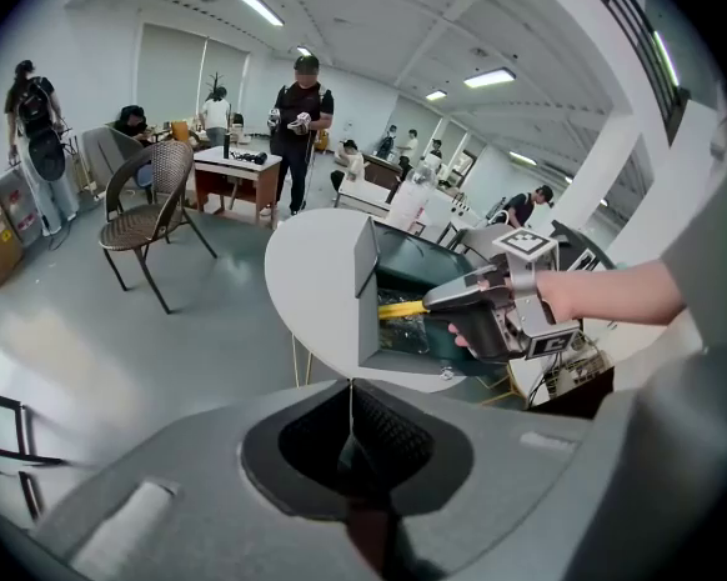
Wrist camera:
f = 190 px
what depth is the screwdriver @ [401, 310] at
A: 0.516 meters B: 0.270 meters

B

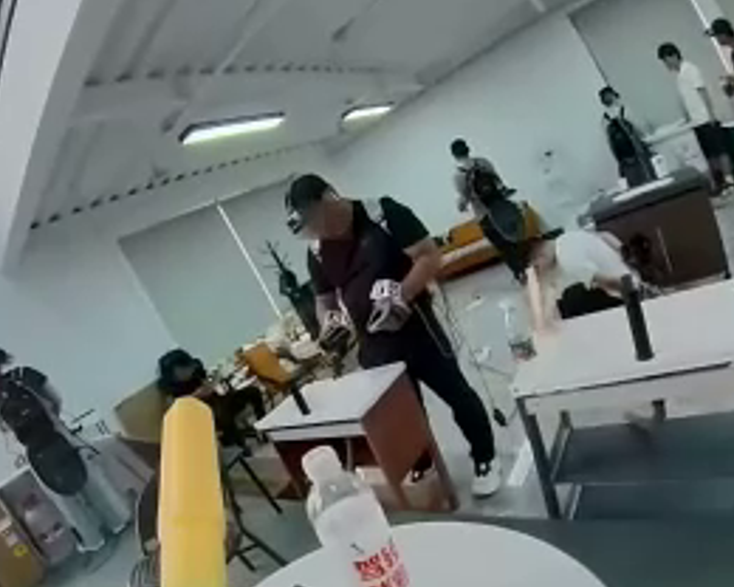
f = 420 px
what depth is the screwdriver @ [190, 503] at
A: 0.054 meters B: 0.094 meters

B

